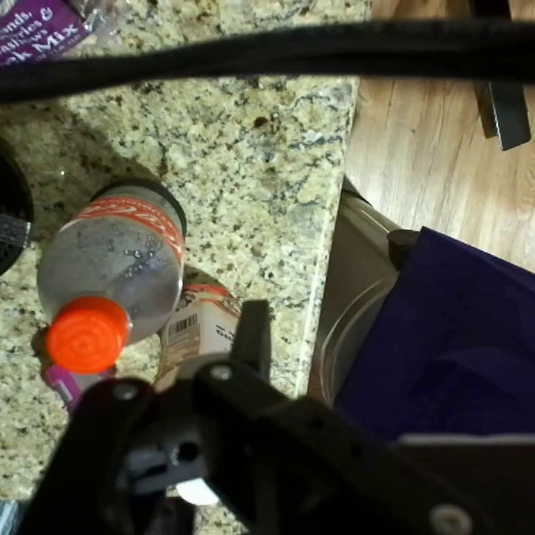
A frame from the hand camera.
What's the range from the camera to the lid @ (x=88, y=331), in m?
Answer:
0.224
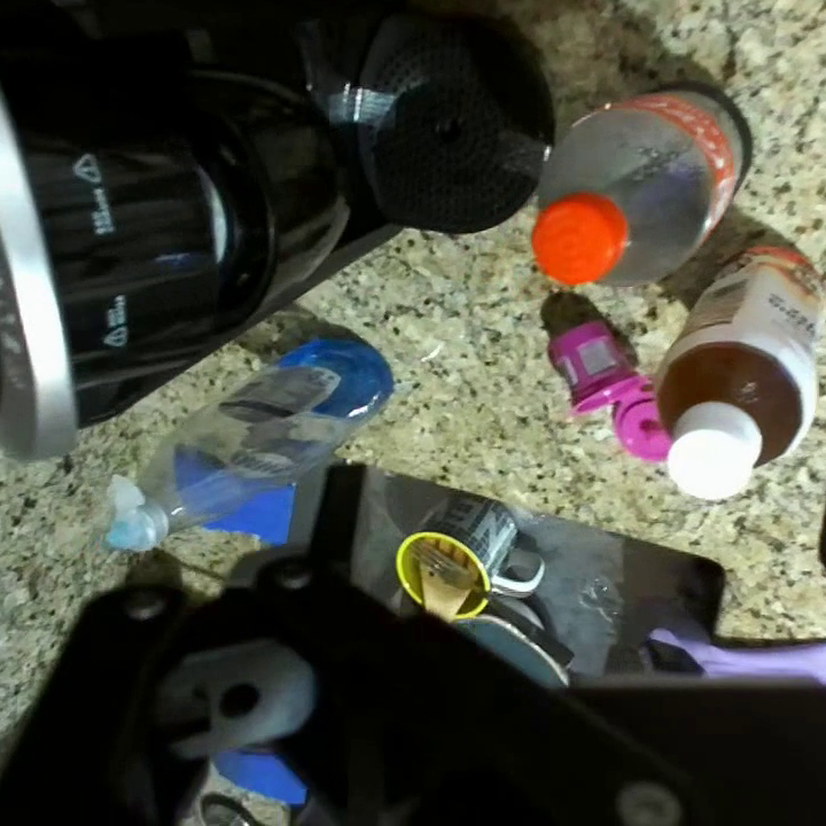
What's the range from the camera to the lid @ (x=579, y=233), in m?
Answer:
0.285
